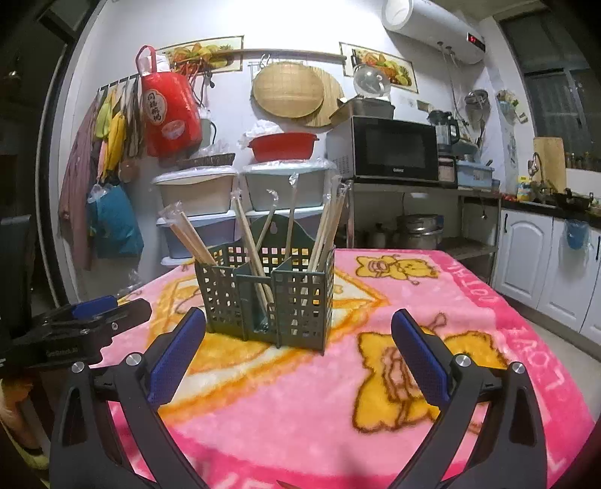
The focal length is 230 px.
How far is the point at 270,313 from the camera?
276 mm

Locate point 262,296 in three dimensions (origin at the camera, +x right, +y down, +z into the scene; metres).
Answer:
(-0.044, 0.060, 0.278)

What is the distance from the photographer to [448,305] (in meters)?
0.34

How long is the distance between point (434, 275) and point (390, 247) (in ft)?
2.38

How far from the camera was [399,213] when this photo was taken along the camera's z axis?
1337 millimetres

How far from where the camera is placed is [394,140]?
2.701 feet

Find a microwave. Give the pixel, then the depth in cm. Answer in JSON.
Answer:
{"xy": [394, 148], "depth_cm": 83.2}

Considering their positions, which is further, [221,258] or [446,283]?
[446,283]

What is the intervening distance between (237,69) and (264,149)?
0.65 meters

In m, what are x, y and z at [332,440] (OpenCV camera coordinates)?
(0.029, 0.163, 0.143)

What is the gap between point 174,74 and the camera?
2.336ft

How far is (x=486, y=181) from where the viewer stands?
107.6 centimetres

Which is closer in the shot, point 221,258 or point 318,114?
point 221,258

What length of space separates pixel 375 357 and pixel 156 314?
372mm

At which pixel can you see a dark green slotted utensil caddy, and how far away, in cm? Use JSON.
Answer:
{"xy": [269, 297], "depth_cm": 27.3}

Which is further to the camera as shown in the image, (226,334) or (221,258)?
(221,258)

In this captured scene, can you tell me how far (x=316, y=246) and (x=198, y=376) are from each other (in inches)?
8.72

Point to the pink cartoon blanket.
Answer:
(432, 301)

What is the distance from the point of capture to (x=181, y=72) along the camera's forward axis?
2.918 feet

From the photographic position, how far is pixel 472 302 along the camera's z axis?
32.9 cm

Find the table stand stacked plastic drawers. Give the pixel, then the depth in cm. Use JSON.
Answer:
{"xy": [198, 210], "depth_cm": 82.9}
